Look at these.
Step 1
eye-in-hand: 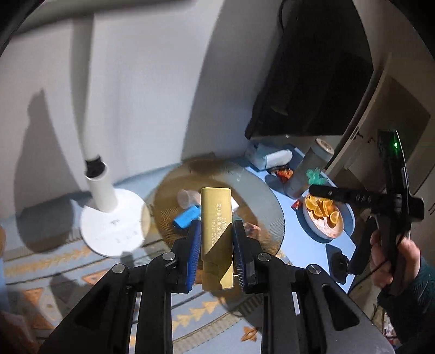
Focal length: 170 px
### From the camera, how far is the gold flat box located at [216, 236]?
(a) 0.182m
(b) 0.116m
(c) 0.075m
b

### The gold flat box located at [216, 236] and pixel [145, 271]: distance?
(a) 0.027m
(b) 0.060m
b

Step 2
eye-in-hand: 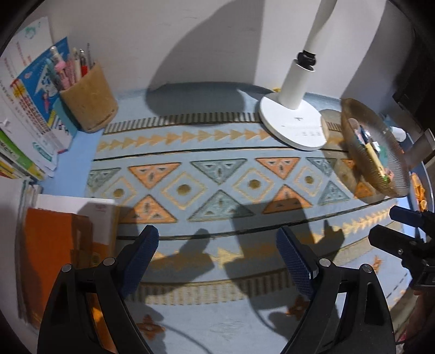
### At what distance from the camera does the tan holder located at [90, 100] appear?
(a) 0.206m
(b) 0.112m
a

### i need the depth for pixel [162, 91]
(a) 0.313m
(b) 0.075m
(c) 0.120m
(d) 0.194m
a

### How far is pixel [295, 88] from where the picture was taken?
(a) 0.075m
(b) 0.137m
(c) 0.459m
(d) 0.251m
d

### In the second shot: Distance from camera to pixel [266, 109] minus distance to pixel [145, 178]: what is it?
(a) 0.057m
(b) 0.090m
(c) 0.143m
a

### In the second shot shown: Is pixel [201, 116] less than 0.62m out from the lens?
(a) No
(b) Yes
b

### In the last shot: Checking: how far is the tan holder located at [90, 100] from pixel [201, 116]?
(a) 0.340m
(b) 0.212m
b

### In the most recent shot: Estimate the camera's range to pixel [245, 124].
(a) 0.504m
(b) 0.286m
b

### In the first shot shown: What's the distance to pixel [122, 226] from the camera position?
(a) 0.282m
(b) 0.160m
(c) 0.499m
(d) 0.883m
a

